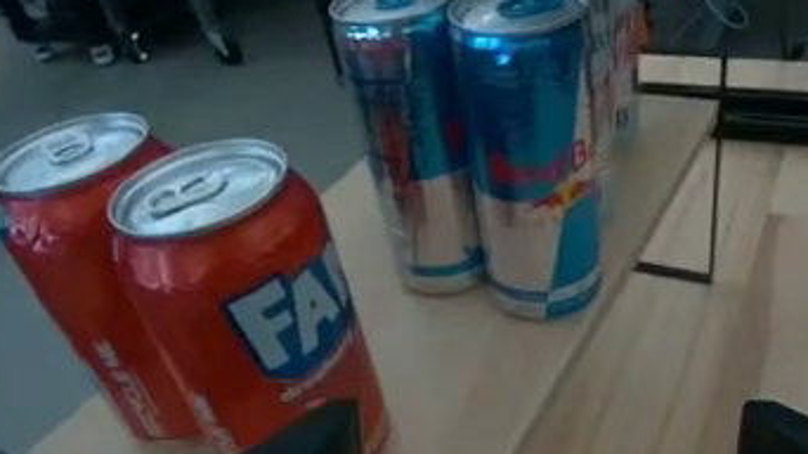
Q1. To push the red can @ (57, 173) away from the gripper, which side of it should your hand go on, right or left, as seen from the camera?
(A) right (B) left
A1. (A)

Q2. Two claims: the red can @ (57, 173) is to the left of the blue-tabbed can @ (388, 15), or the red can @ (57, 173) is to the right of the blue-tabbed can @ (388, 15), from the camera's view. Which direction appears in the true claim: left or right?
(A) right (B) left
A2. (B)

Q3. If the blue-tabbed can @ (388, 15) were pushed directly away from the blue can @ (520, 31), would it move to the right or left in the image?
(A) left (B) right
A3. (A)

